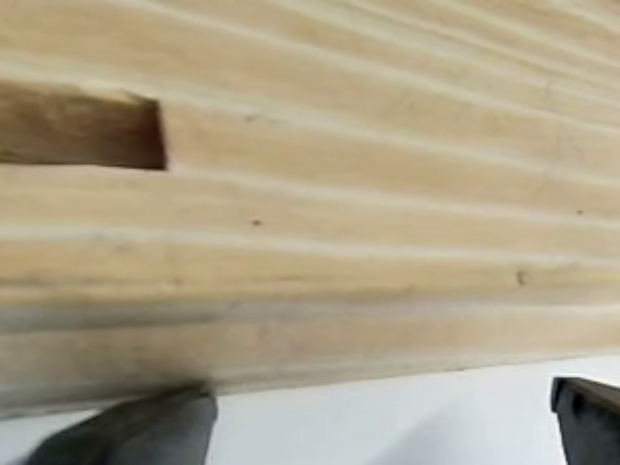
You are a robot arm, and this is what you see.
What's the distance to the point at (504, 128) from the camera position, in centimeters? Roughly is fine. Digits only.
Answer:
13
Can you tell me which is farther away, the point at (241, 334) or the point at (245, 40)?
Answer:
point at (245, 40)
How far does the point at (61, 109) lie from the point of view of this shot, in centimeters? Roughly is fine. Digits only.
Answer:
10
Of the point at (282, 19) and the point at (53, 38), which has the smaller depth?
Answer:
point at (53, 38)
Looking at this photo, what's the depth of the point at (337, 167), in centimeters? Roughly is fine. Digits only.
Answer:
10
